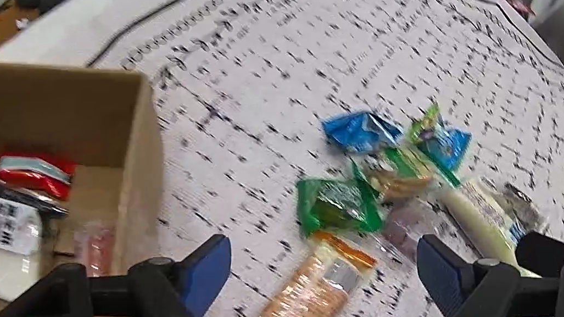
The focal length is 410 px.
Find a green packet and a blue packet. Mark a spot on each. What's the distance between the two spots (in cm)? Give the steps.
Green packet: pixel (338, 207), depth ~ 26.8 cm
Blue packet: pixel (359, 133), depth ~ 33.0 cm
Difference across the image ~ 5.4 cm
Depth difference = 33.0 - 26.8 = 6.2 cm
Straight-line distance = sqrt(difference across the image**2 + depth difference**2) = sqrt(5.4**2 + 6.2**2) = 8.2 cm
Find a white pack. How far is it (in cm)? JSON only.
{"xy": [8, 240], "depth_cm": 17.9}
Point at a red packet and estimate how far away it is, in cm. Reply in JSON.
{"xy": [35, 171], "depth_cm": 22.5}
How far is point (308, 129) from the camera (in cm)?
34.1
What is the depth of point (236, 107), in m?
0.328
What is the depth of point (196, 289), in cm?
10.3
